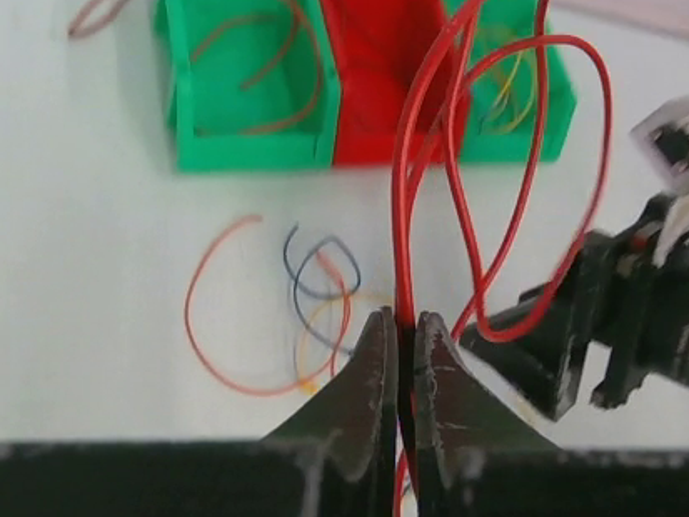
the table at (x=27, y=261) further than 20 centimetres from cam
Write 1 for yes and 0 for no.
1

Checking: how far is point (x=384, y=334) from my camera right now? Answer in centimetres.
~12.7 centimetres

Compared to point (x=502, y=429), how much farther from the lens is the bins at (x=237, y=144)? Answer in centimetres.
~41.8 centimetres

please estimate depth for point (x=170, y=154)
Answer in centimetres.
~52.4 centimetres

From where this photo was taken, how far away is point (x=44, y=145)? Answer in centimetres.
~49.4 centimetres

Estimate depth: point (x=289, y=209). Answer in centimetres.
~54.2 centimetres

